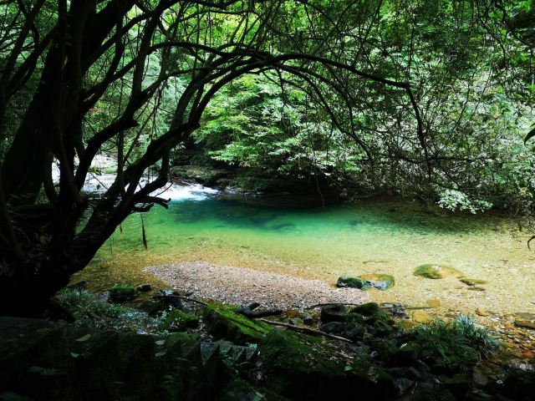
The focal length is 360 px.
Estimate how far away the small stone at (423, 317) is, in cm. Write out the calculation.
Edge pixels: (411, 316), (432, 317)
Actual size ~ 37.3 cm
Apparent size = sqrt((432 - 411)**2 + (317 - 316)**2) = 21 px
Depth = focal length * actual size / apparent size = 360 * 37.3 / 21 = 639.4 cm
